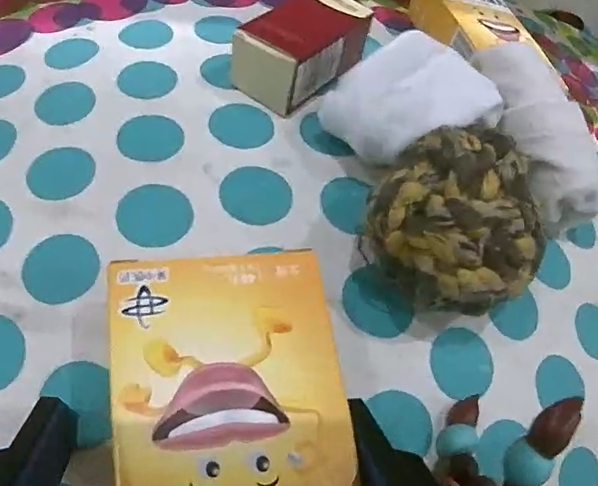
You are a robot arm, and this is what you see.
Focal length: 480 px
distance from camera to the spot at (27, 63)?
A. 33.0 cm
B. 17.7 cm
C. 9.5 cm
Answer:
B. 17.7 cm
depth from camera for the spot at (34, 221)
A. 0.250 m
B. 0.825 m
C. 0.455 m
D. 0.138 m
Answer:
D. 0.138 m
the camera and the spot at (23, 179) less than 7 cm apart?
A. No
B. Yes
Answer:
A. No
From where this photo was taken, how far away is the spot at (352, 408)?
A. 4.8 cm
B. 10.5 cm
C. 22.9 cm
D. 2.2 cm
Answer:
B. 10.5 cm
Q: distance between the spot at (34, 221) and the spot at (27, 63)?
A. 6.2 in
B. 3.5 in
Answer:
B. 3.5 in
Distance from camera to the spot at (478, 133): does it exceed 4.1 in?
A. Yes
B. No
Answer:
A. Yes
